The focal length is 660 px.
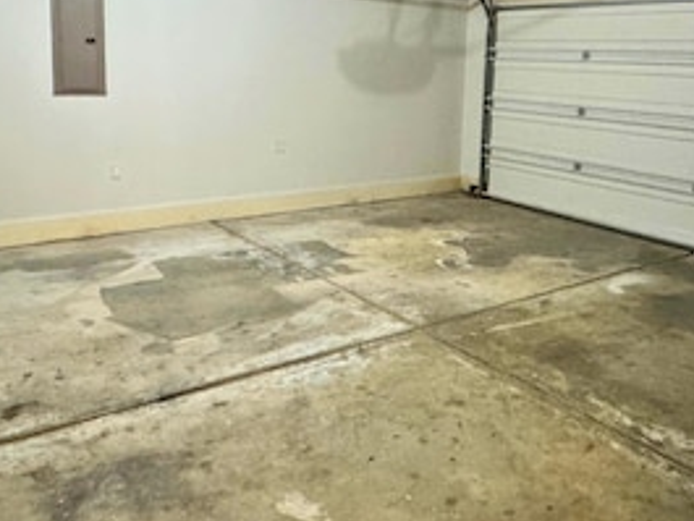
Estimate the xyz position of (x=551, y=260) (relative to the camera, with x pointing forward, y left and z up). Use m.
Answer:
(4.57, -1.44, 0.03)

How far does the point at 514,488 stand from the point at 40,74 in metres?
4.07

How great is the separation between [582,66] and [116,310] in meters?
4.21

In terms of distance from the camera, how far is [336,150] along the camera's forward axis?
6.09 m

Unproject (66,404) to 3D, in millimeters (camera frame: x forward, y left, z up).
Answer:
(2719, 1046, -509)

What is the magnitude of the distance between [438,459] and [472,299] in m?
1.54

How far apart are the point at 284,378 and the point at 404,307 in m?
0.97

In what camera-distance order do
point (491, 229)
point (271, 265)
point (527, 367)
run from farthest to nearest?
1. point (491, 229)
2. point (271, 265)
3. point (527, 367)

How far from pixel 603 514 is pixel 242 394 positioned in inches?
54.6

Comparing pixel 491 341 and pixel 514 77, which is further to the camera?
pixel 514 77

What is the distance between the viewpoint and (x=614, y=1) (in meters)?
5.09

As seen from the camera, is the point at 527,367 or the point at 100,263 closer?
the point at 527,367

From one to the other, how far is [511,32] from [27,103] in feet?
13.9

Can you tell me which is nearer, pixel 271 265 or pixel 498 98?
pixel 271 265

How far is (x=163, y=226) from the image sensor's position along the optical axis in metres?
5.35

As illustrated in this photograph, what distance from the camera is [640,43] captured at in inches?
195

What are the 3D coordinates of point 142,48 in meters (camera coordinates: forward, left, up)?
(4.89, 1.53, 1.63)

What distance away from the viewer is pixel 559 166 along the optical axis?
5861 millimetres

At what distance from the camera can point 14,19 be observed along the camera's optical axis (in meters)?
4.39

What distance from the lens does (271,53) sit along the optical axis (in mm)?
5469

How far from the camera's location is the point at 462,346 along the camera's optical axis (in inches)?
125

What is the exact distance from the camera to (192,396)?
2.78 m

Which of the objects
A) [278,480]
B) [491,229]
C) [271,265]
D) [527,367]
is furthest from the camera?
[491,229]
